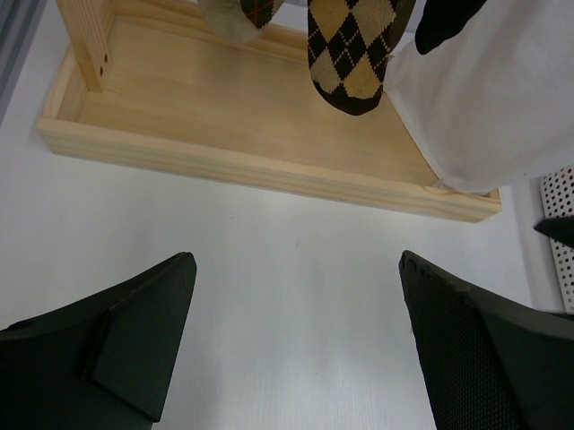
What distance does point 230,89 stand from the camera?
1.599 ft

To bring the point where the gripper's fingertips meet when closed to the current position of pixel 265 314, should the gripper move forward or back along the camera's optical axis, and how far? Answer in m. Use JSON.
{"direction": "forward", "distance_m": 0.242}

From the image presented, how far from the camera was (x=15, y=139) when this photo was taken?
1.289 feet

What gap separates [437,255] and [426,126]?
19.5cm

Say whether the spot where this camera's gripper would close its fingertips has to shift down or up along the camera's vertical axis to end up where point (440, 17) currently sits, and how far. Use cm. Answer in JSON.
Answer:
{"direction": "up", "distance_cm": 19.1}

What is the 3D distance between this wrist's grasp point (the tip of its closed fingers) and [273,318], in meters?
0.26

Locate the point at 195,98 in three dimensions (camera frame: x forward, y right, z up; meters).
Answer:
(0.467, -0.129, 0.157)

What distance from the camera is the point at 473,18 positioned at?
0.41 metres

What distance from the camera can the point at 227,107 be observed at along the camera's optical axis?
18.69 inches

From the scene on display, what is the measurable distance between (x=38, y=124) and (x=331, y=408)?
1.402 ft

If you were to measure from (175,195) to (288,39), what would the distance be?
27.9 centimetres

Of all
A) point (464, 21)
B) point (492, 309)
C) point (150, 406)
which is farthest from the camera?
point (464, 21)

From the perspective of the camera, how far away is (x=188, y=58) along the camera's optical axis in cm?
48.8

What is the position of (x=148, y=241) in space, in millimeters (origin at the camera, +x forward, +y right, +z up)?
(389, -159, -29)

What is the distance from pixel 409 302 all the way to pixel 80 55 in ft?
1.41

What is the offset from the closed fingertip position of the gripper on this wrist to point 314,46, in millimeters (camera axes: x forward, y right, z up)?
(166, 20, 173)

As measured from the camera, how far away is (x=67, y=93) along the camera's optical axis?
38.1 centimetres

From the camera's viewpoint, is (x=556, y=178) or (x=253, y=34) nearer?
(x=253, y=34)

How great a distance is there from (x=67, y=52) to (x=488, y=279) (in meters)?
0.60

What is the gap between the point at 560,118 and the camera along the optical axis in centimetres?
35.2

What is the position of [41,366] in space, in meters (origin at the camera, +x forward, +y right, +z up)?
(0.062, -0.045, -0.027)

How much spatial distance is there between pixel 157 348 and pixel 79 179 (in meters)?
0.35

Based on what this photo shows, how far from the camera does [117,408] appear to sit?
0.290ft

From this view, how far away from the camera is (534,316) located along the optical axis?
3.17 inches

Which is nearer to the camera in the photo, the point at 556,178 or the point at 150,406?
the point at 150,406

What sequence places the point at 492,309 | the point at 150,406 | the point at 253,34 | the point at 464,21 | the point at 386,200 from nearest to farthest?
the point at 492,309
the point at 150,406
the point at 464,21
the point at 253,34
the point at 386,200

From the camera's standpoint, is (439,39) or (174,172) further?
(174,172)
